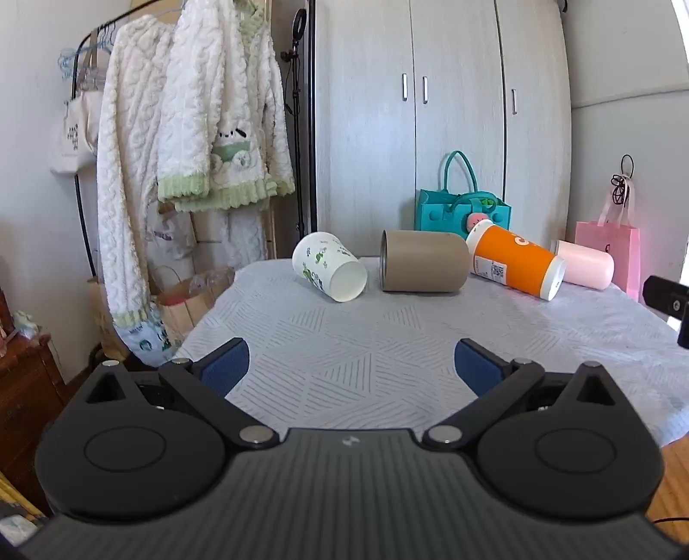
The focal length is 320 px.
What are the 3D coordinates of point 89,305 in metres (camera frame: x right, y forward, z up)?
(-1.137, 1.057, -0.171)

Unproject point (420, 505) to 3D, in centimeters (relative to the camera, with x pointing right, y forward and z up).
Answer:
(1.2, 4.1, -3.9)

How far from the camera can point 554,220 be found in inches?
45.08

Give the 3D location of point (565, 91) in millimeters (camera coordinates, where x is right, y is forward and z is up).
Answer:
(905, 962, 731)

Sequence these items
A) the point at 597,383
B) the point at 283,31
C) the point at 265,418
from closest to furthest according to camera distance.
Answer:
the point at 597,383, the point at 265,418, the point at 283,31

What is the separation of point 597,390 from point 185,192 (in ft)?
2.288

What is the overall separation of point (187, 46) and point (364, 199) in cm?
74.4

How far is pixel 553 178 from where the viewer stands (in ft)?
3.564

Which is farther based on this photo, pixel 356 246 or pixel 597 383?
pixel 356 246

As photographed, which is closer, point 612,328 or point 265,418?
point 265,418

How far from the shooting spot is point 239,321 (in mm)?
323

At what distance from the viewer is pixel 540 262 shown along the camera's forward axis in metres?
0.358

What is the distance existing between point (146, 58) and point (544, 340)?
1078 mm

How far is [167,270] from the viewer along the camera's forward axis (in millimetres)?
1269

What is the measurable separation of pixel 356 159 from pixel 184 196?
60.2 cm

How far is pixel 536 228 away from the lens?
1.152 meters

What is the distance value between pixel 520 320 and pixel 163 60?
1037 mm

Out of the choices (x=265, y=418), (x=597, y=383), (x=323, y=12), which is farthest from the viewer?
(x=323, y=12)

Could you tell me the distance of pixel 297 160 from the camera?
4.014 feet

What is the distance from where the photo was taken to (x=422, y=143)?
1.031 m

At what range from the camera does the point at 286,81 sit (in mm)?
1201

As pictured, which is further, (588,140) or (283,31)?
(283,31)

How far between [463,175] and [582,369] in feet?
3.589
